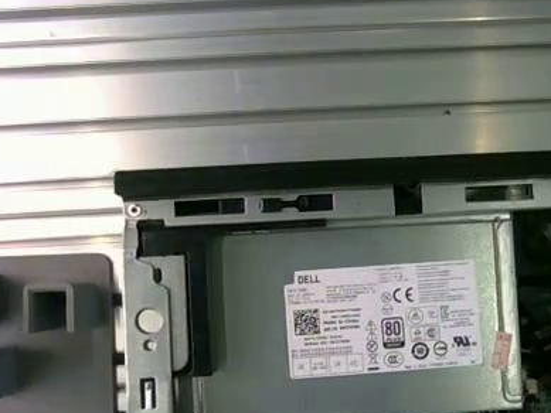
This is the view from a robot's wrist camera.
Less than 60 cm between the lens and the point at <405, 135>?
Yes.
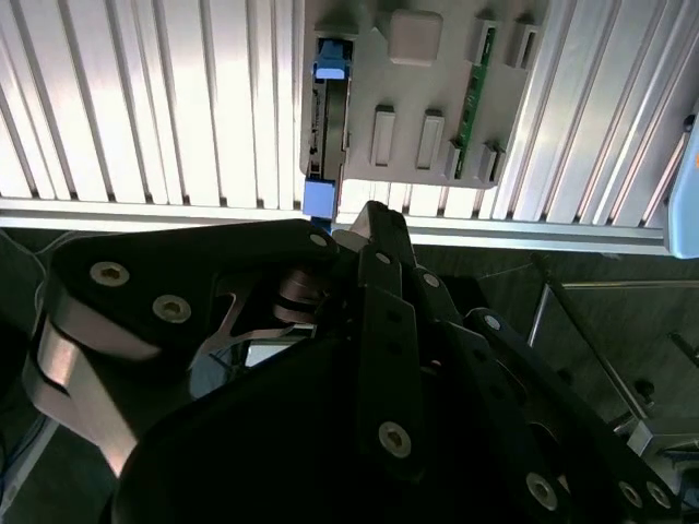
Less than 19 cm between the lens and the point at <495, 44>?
No.
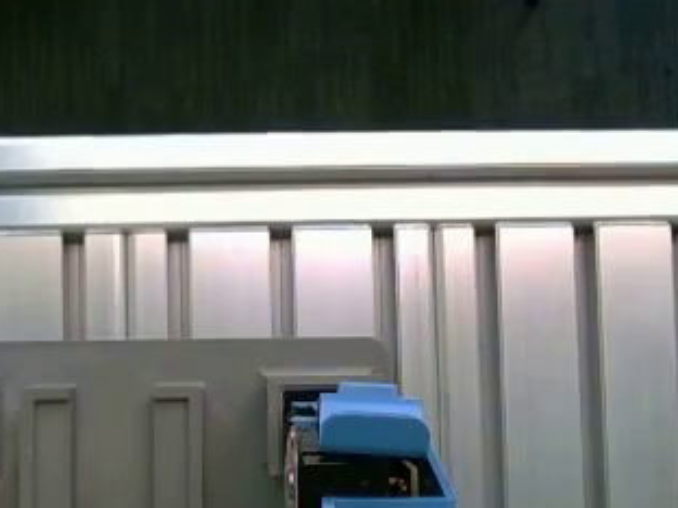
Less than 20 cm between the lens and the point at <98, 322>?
No.
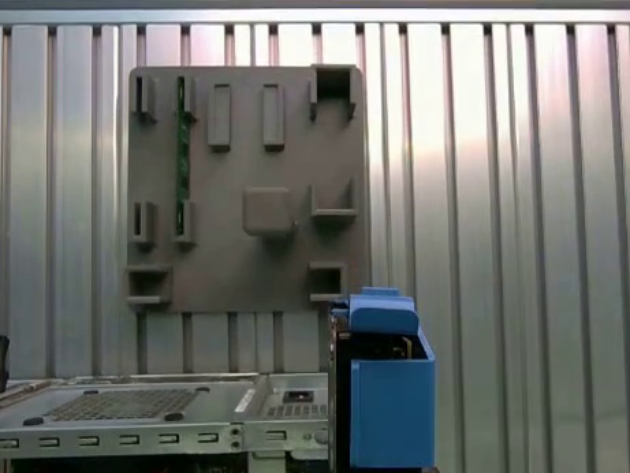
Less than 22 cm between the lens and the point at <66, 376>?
No.
